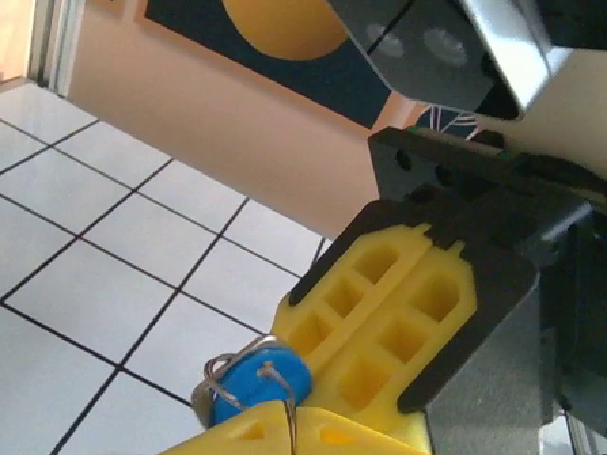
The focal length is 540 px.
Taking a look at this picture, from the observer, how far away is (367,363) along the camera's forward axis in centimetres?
11.4

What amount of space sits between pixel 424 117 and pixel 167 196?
1.004 feet

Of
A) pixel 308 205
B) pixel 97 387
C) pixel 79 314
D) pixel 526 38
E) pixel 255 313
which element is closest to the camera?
pixel 526 38

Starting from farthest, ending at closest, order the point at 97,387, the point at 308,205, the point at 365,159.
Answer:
the point at 308,205 > the point at 365,159 > the point at 97,387

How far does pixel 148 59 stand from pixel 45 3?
133 mm

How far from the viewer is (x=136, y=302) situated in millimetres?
435

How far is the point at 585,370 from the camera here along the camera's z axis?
134 mm

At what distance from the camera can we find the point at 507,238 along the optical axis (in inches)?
4.52

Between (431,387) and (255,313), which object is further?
(255,313)

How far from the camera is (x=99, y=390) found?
35.9 cm

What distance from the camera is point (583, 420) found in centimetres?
14.4

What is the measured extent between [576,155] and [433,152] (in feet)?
0.11

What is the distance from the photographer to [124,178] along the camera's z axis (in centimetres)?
55.9

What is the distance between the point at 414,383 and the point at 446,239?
3.4cm

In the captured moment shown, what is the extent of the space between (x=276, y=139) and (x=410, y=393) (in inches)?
23.57

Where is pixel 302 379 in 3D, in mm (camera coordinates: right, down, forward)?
(0, 32, 114)

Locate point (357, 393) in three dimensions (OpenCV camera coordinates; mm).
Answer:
(11, 35, 113)

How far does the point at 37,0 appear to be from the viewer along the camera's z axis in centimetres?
62.9

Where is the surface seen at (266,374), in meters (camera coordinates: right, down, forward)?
(-0.007, 0.030, 0.108)

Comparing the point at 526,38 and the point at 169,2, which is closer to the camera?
the point at 526,38

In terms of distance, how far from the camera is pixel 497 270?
11.1 cm

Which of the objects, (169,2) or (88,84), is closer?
(169,2)

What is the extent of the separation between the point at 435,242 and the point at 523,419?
0.04m
